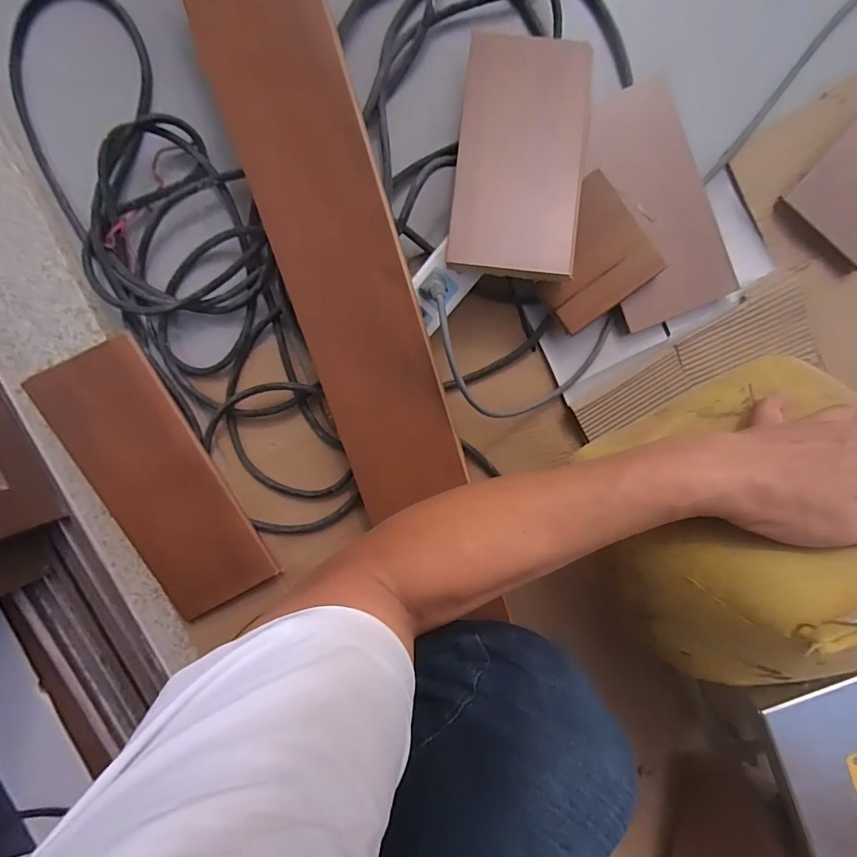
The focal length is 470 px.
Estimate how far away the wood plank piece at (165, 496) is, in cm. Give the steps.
Opposite edges: (74, 356), (236, 598)
Actual size ~ 34.2 cm
Size in the image = sqrt((236 - 74)**2 + (598 - 356)**2) = 291 px
Depth = focal length * actual size / size in the image = 470 * 34.2 / 291 = 55.2 cm
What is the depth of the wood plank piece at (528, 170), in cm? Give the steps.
Opposite edges: (533, 37), (508, 275)
Actual size ~ 23.9 cm
Size in the image = sqrt((533 - 508)**2 + (275 - 37)**2) = 239 px
Depth = focal length * actual size / size in the image = 470 * 23.9 / 239 = 47.0 cm
